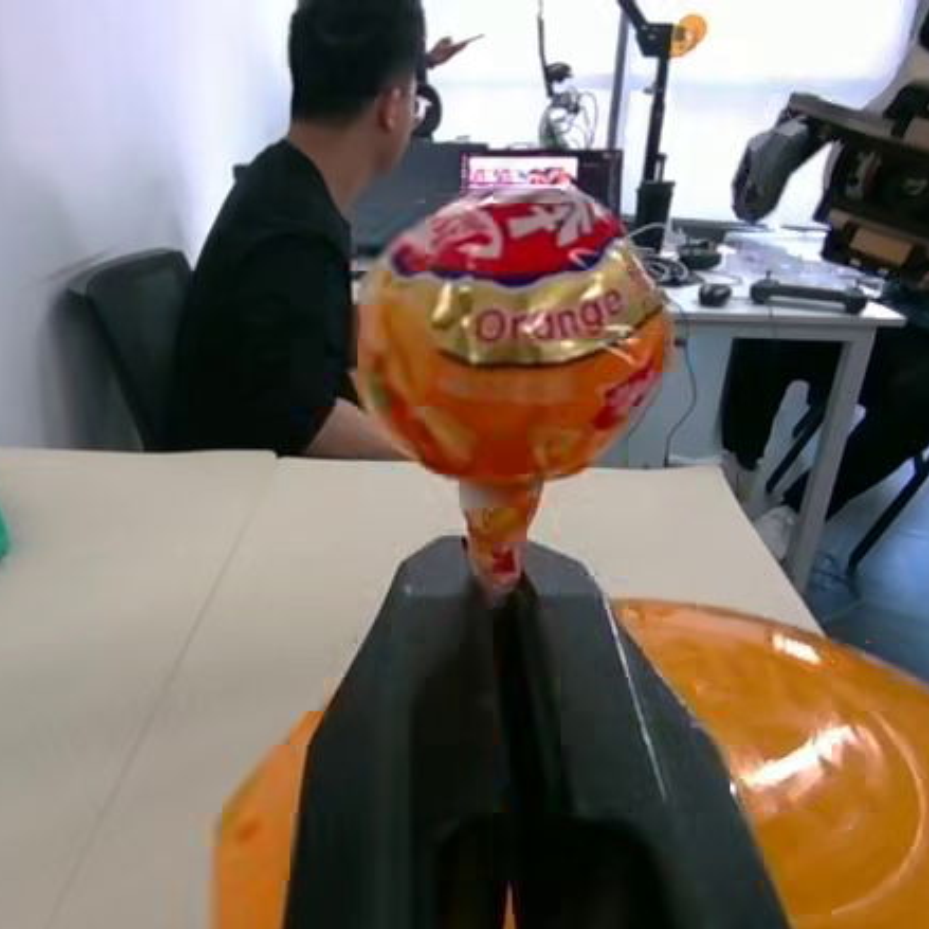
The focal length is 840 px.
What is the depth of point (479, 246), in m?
0.08
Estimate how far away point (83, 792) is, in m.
0.39
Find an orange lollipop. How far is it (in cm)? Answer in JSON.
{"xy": [517, 322], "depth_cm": 7.3}
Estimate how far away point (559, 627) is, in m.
0.08
